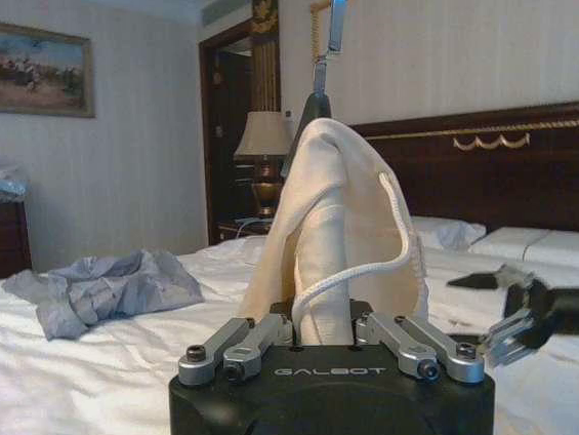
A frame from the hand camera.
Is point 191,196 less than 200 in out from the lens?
Yep.
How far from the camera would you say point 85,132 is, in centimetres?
321.4 cm.
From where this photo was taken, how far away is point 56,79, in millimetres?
3049 mm.
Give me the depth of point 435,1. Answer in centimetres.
200.4 cm.
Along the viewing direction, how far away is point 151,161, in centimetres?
357.1 cm.
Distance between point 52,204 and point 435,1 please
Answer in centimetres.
294.3 cm.
